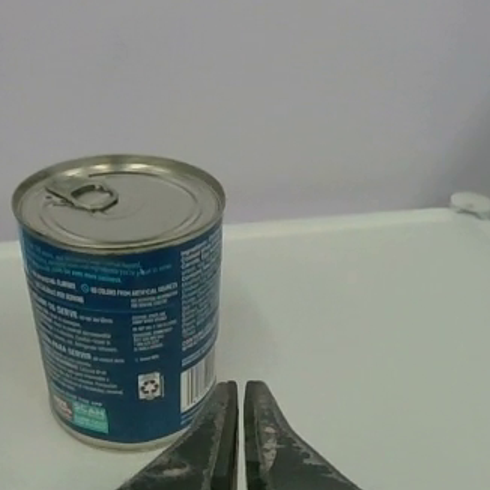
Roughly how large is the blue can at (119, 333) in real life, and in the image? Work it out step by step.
Physical size ~ 13.7 cm
Edges: (119, 155), (119, 448)
Apparent size = 448 - 155 = 293 px
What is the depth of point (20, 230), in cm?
23.1
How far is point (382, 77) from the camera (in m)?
0.447
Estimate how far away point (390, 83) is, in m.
0.451
